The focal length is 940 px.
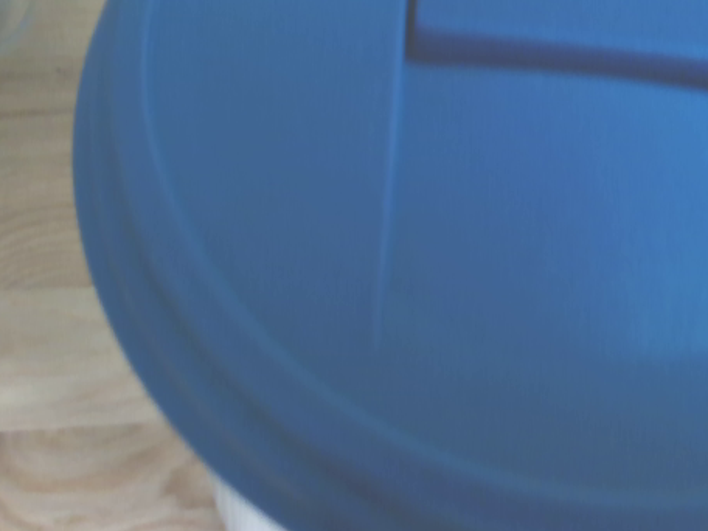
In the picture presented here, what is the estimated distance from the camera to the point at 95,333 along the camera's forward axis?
1.079 feet

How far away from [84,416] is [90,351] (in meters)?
0.023

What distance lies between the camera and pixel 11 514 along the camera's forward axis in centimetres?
30.1

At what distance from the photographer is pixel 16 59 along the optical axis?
1.215 feet

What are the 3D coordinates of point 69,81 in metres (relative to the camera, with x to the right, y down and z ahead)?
(-0.113, -0.073, 0.370)

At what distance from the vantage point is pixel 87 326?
0.329 m

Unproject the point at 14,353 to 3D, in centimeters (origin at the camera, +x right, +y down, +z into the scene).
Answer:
(-11.8, 3.1, 32.3)

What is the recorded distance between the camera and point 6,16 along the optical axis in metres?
0.361

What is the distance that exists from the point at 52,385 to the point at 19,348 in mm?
18

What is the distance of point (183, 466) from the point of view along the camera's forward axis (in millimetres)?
314

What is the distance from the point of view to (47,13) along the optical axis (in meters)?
0.381

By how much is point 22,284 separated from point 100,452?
6.8 cm

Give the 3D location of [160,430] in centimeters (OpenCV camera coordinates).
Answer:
(-6.6, 5.7, 31.8)

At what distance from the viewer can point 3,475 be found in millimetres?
306

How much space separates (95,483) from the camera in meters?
0.309

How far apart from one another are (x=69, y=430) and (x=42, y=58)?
153 millimetres
